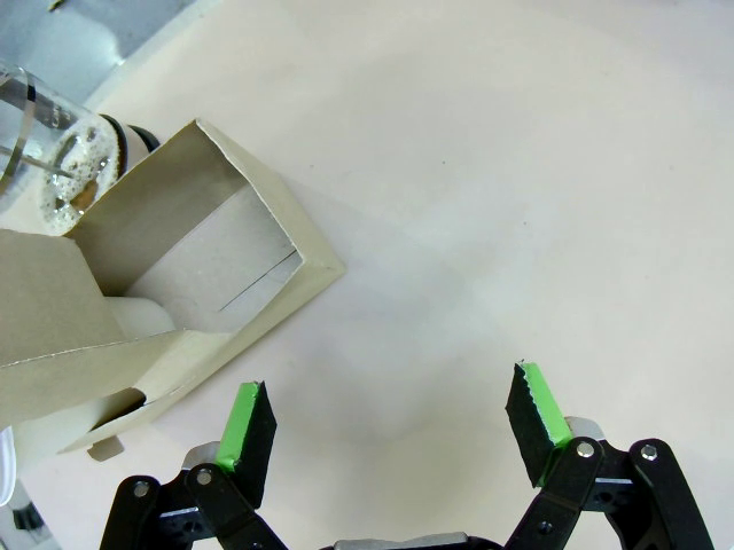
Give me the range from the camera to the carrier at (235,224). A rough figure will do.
10 inches
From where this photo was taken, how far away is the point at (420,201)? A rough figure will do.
10 inches
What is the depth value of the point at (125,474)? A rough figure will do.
10 inches
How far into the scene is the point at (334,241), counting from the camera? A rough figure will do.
10 inches
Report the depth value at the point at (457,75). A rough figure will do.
10 inches
